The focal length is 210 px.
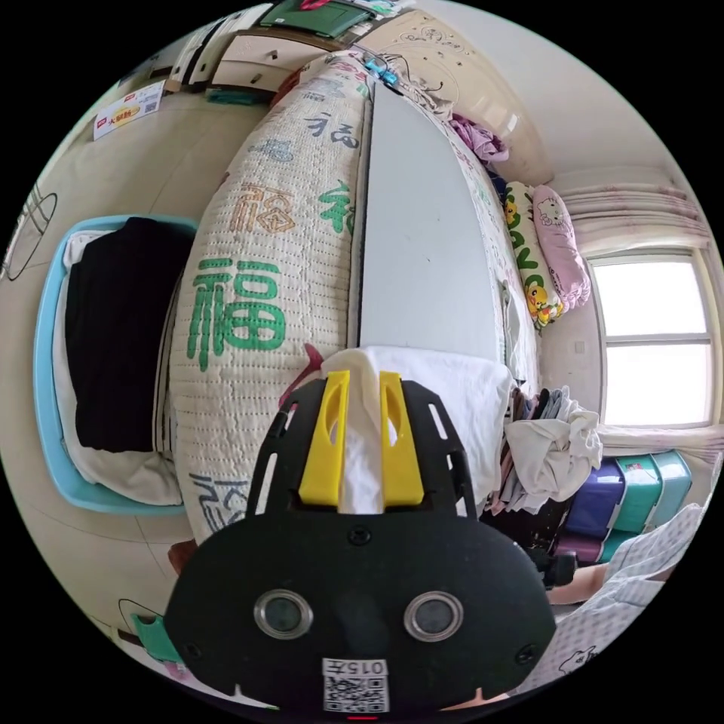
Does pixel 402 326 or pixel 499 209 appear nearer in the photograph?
pixel 402 326

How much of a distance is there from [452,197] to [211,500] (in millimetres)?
722

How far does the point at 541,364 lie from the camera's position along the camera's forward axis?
1.306 metres

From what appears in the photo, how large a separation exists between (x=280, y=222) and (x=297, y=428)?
0.212 meters

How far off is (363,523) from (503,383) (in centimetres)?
54.9

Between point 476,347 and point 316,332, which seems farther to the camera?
point 476,347

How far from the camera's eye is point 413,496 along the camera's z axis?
60 mm

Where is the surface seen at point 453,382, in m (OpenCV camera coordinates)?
(0.142, 0.021, 0.320)

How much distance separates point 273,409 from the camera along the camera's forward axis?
16.7 centimetres

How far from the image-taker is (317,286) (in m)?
0.205

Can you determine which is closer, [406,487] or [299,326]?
[406,487]

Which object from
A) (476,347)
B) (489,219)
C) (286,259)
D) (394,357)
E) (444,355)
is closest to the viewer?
(286,259)

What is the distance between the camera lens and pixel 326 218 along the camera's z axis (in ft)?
0.685

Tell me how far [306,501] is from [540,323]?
1642 mm

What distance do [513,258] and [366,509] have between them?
128.8 cm

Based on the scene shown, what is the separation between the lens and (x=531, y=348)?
3.191ft

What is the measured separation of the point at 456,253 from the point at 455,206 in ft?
0.631

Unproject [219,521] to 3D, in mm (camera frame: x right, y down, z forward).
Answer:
(-132, 138, 135)

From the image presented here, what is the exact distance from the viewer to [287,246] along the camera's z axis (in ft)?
0.602

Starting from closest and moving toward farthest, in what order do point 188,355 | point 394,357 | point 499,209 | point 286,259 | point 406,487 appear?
point 406,487 → point 188,355 → point 286,259 → point 394,357 → point 499,209

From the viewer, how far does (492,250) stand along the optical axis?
0.586m

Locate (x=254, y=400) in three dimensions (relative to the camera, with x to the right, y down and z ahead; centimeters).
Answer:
(-9.0, 2.5, 15.8)

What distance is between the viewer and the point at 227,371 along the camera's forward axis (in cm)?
14.9
